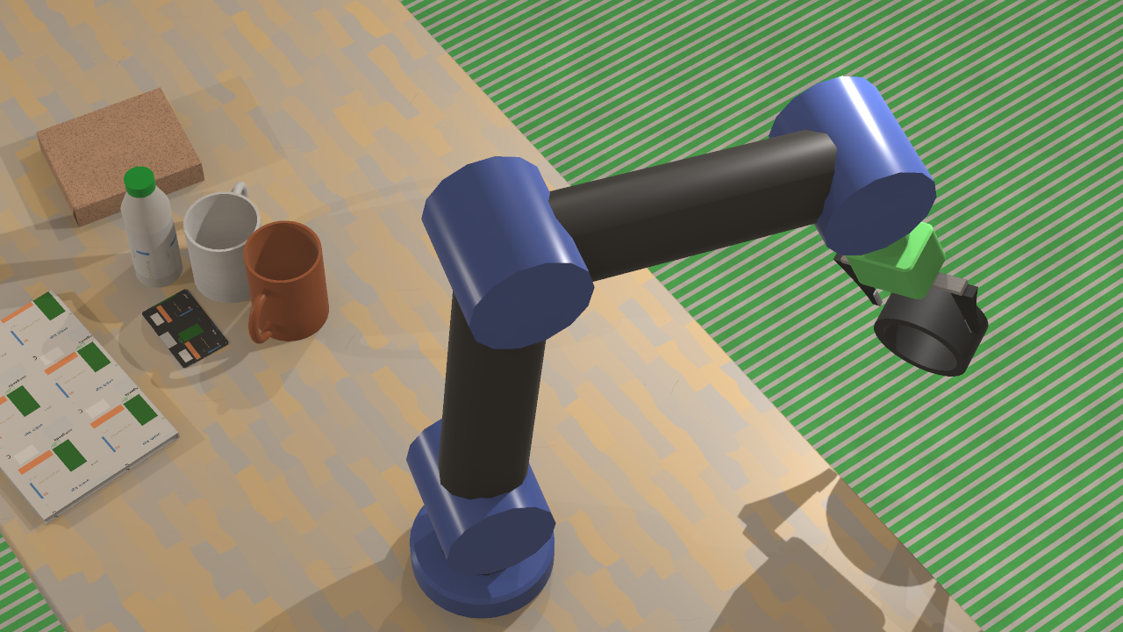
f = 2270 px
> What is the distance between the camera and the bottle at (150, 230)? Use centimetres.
It's about 227 cm away.
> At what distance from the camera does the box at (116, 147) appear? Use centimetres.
About 242 cm.
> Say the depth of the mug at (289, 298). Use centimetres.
Approximately 225 cm.
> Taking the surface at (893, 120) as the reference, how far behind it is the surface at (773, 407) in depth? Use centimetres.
About 35 cm further away.
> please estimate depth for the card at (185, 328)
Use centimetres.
It's 232 cm away.
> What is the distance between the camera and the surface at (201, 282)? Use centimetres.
Estimated at 233 cm.
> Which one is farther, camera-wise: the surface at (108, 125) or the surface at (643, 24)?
The surface at (643, 24), by depth.
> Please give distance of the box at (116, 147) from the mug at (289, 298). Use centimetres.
It comes to 31 cm.
